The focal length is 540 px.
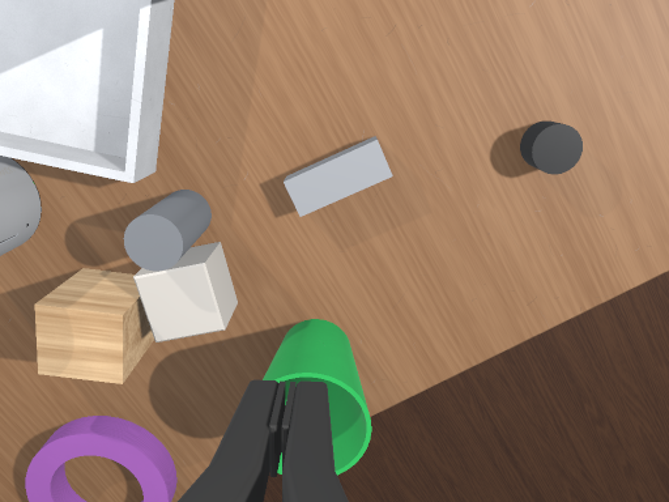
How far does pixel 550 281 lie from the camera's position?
1.324 feet

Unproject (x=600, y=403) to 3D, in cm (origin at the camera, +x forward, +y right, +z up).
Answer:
(129.4, 63.2, -36.2)

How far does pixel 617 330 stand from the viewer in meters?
1.234

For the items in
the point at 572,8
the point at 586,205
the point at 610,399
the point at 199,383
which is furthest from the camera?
the point at 610,399

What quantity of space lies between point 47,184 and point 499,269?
33.2 cm

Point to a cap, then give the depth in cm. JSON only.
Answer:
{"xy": [552, 147], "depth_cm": 34.8}

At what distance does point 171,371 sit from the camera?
0.433 meters

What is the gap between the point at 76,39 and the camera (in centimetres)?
35.5

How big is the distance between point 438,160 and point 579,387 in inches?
43.48

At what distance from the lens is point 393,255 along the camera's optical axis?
1.311ft

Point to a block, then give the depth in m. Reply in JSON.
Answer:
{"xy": [337, 177], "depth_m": 0.360}

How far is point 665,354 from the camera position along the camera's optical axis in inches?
49.25

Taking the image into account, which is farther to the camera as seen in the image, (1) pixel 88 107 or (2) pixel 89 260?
(2) pixel 89 260

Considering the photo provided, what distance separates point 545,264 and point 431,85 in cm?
15.5

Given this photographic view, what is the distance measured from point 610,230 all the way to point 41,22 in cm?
41.2

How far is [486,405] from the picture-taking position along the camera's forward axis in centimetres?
130.2

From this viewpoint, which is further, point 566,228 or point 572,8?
point 566,228

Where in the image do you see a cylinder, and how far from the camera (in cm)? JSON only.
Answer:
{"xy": [167, 230], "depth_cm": 32.1}

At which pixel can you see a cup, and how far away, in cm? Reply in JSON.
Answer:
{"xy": [335, 364], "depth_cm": 34.2}

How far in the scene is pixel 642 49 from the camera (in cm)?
35.3

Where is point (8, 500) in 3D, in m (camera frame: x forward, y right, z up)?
(0.476, -0.285, -0.218)
